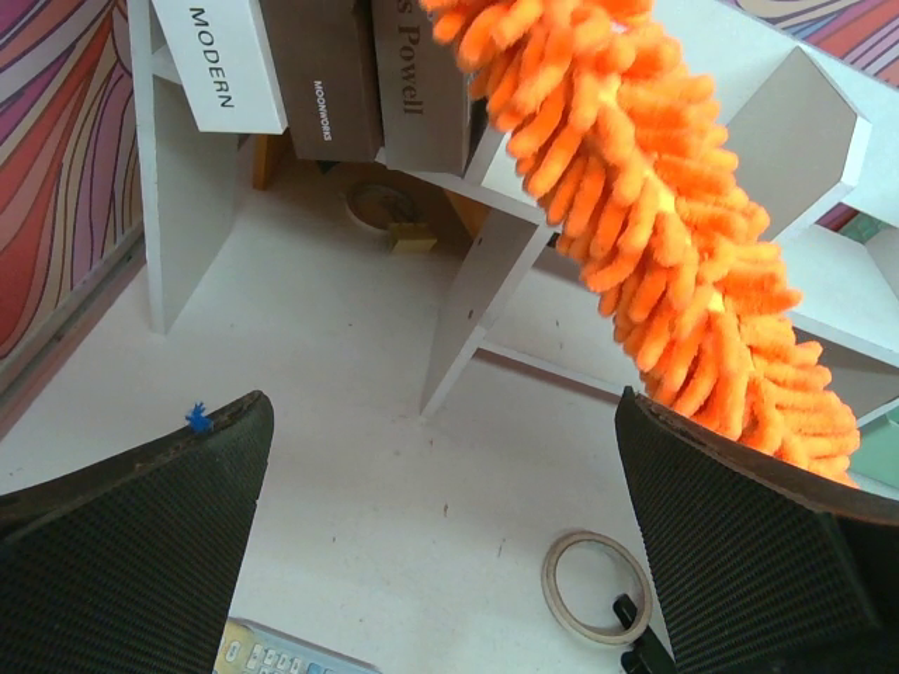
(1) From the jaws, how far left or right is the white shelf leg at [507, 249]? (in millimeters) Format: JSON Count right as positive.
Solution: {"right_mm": 44}
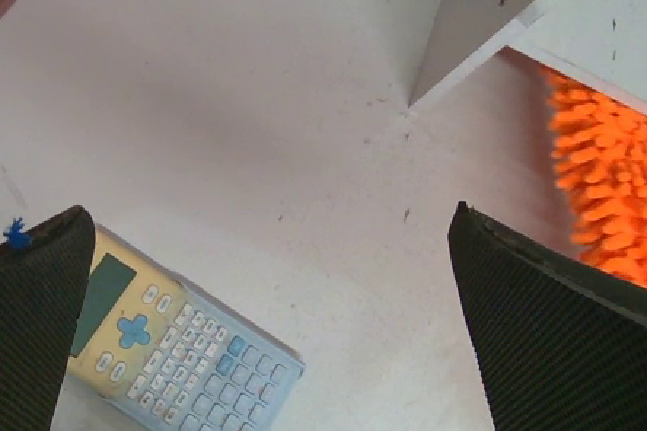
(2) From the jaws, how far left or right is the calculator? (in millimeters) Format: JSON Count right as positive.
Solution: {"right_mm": -40}
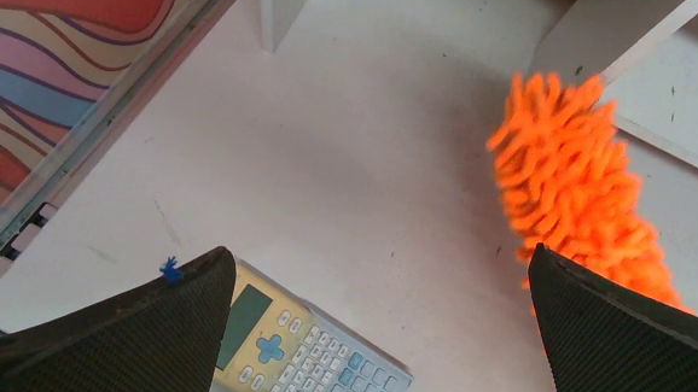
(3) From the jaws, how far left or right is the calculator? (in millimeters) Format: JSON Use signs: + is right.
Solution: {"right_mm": -52}
